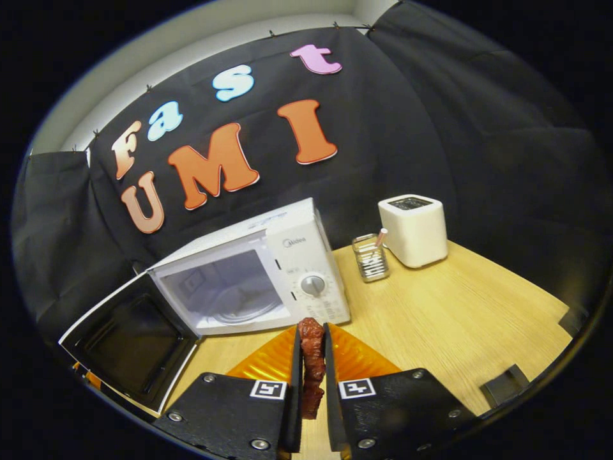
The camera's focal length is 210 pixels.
the spot at pixel column 444, row 165 z distance from camera: 67.3 centimeters.
farther object (the spot at pixel column 272, row 189 | the spot at pixel column 312, row 244): The spot at pixel column 272, row 189.
sensor-to-spot at pixel column 234, row 114 distance: 64.7 centimeters.
camera-to-spot at pixel column 328, row 142 distance: 68.6 centimeters.
nearer the camera, the spot at pixel column 206, row 123 or the spot at pixel column 156, row 214: The spot at pixel column 206, row 123.
distance the spot at pixel column 156, row 214 to the spot at pixel column 312, row 244: 84.4 centimeters.
